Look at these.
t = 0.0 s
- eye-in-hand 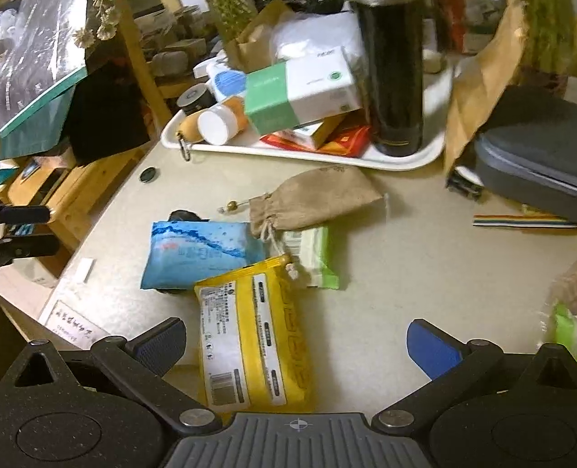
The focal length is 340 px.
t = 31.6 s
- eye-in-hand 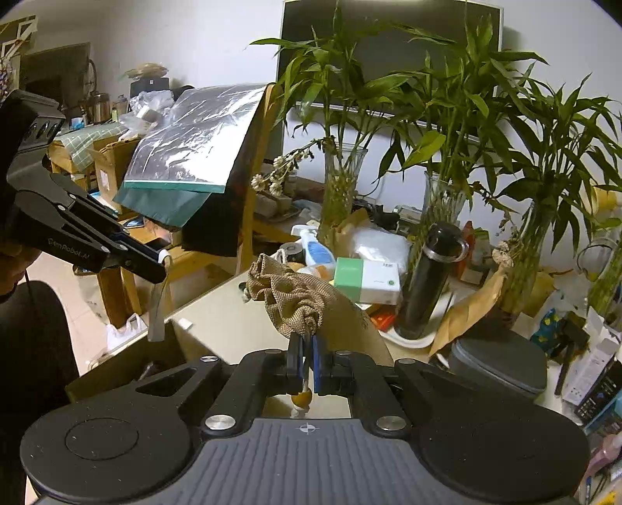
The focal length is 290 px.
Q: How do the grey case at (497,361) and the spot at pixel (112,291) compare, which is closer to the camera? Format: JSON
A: {"answer": "grey case at (497,361)"}
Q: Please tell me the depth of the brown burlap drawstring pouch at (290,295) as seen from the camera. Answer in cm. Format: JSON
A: {"answer_cm": 14.1}
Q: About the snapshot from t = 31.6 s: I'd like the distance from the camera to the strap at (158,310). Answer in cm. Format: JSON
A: {"answer_cm": 24.5}
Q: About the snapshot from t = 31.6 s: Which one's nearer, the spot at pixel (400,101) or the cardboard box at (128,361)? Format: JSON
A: {"answer": "cardboard box at (128,361)"}
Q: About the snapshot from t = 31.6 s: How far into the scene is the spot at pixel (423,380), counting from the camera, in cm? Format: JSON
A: {"answer_cm": 7.4}
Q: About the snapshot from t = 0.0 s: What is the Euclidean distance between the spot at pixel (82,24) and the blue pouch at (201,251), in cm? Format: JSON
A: {"answer_cm": 56.7}
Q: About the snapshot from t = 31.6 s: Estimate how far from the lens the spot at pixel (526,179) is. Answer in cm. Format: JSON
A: {"answer_cm": 41.8}
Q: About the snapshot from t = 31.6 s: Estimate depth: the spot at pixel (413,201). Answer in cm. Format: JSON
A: {"answer_cm": 112.5}
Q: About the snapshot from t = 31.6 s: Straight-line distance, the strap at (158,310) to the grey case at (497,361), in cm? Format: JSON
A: {"answer_cm": 50.5}
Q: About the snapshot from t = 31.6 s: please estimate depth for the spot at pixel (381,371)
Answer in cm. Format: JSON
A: {"answer_cm": 8.4}
